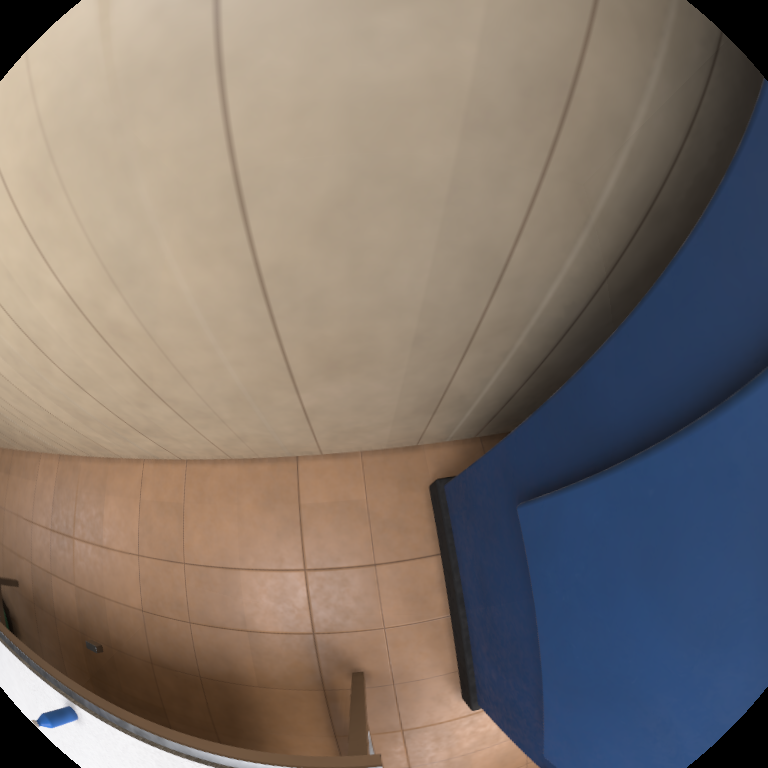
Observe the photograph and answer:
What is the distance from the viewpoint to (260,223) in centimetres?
43.9

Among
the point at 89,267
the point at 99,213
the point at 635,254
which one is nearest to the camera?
the point at 99,213

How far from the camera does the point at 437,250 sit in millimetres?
551

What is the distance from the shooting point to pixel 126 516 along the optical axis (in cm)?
121.2

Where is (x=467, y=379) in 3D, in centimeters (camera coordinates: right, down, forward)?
(30.5, -1.6, 104.7)

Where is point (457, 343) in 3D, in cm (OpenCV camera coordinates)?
(21.6, -11.9, 84.4)

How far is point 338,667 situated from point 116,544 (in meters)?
1.52

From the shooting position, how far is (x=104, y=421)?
0.95 meters

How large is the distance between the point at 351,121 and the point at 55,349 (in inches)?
42.15

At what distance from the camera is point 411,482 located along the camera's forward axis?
60.61 inches

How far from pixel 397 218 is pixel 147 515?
1.98 m

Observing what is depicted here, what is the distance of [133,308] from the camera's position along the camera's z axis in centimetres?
51.4

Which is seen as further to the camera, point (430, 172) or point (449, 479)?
point (449, 479)

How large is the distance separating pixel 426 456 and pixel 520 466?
0.95 m

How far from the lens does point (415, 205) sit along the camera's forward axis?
456 mm

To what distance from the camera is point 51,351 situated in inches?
20.24

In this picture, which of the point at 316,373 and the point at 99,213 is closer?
the point at 99,213

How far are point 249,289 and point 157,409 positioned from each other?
0.78 meters

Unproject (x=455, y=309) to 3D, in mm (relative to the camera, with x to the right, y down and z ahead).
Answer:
(181, -188, 715)

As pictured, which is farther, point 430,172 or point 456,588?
point 456,588

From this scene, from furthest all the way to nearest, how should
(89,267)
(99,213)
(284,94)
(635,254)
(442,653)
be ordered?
(442,653), (635,254), (89,267), (99,213), (284,94)

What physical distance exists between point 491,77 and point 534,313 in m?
0.63

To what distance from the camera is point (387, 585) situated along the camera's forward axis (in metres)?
1.25
